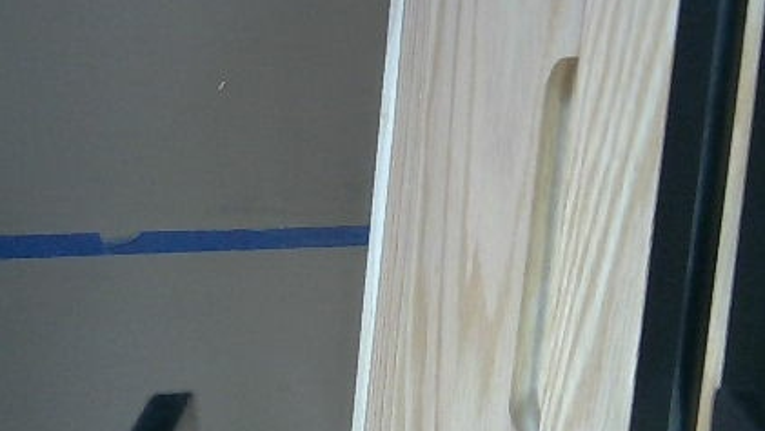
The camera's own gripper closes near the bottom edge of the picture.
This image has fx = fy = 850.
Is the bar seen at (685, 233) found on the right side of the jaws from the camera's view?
Yes.
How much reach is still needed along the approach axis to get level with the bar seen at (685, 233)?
Around 0.5 inches.
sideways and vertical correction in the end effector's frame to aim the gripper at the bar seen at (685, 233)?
Right: 1.8 inches, then up: 1.3 inches.
